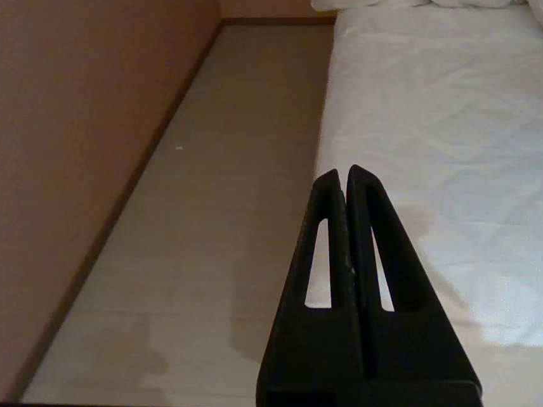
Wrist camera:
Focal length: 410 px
Find the depth of the surface at column 179, row 173. -> 60.1 inches
Which is the far one, the surface at column 85, row 310 or the surface at column 169, row 165? -> the surface at column 169, row 165
I'd like the distance from the camera to the surface at column 486, row 105. -> 28.4 inches
Give me the range from the camera to the surface at column 392, row 68. -> 33.1 inches
Where along the depth axis is the surface at column 32, row 128, counting from the camera? -> 40.2 inches
